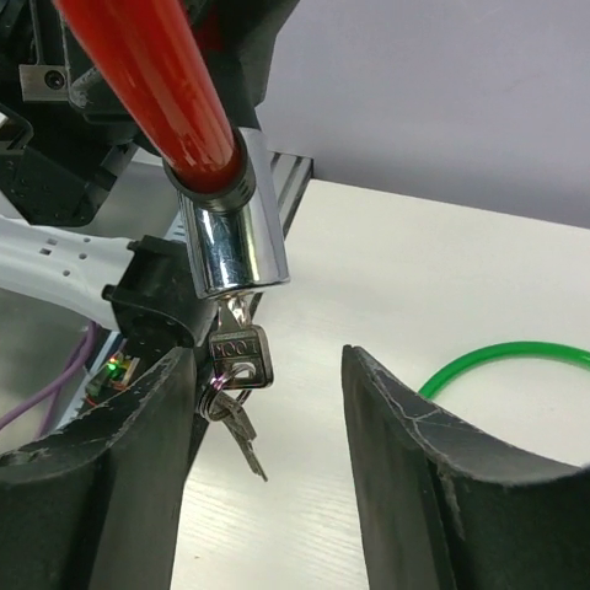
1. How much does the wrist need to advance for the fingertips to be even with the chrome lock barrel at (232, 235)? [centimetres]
0.7 cm.
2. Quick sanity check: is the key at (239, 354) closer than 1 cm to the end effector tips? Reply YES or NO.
NO.
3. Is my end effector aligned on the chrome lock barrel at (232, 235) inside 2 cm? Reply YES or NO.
NO.
